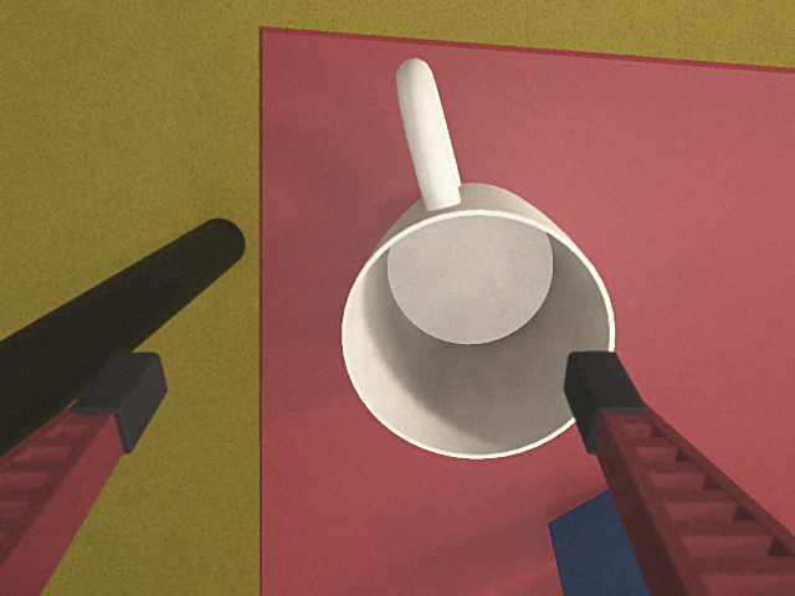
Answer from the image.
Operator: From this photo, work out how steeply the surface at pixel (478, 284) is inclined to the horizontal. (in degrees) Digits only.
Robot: 0
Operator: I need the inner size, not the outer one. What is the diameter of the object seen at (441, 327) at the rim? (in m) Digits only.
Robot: 0.07
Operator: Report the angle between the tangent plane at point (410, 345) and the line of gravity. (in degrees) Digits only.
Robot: 5
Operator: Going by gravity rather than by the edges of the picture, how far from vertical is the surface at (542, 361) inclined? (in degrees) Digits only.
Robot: 4
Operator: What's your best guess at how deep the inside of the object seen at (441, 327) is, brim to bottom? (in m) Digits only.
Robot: 0.07
